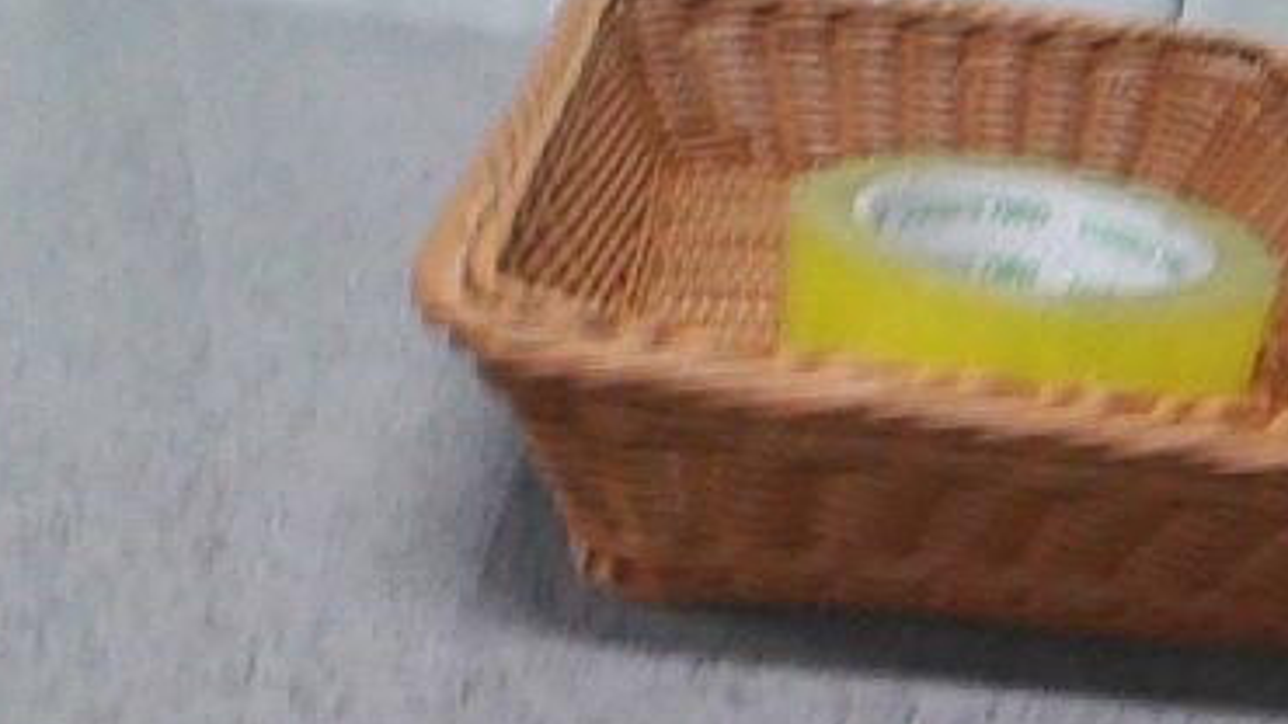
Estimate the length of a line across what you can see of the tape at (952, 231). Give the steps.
True size ≈ 10.2 cm
Opposite edges: (793, 240), (1273, 300)
Apparent size = √((1273 − 793)² + (300 − 240)²) = 484 px
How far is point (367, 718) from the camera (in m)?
0.296
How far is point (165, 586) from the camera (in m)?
0.323
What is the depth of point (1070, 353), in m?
0.338
